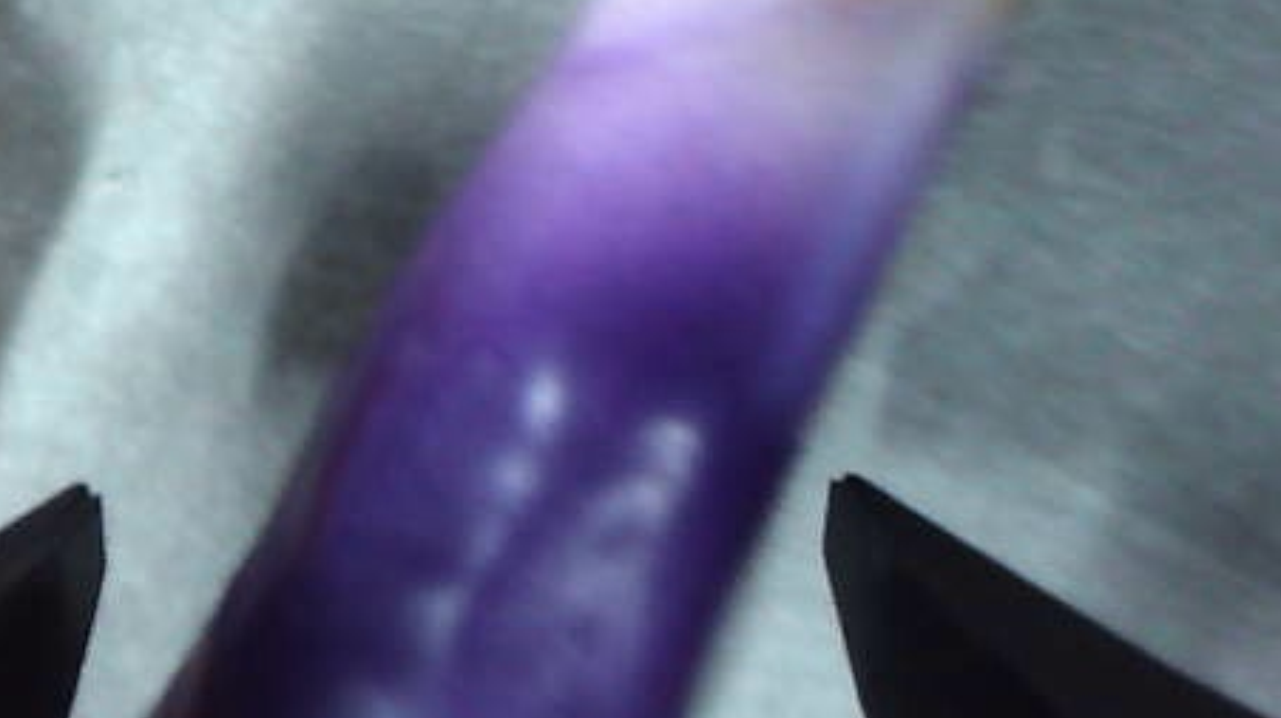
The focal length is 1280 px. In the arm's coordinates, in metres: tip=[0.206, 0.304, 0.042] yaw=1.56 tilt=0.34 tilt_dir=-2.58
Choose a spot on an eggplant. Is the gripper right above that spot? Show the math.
Eggplant: at (583, 475)
Spot straight below the gripper: (473, 522)
Gap right in the image: about 0.012 m
Gap up in the image: about 0.010 m
Image right, in the arm's axes = (cos(yaw), sin(yaw)) = (cos(1.56), sin(1.56)) = (0.011, 1.000)
Image up, in the arm's axes = (-sin(yaw), cos(yaw)) = (-1.000, 0.011)
Move = gap right * image right + gap up * image up = 0.012 * (0.011, 1.000) + 0.010 * (-1.000, 0.011) = (-0.010, 0.012) m
Target = tip + move = (0.206, 0.304) + (-0.010, 0.012) = (0.196, 0.316) m
Distance to move = sqrt((-0.010)^2 + 0.012^2) = 0.016 m
Lined up (within 0.02 m)? 0.016 < 0.02, so yes
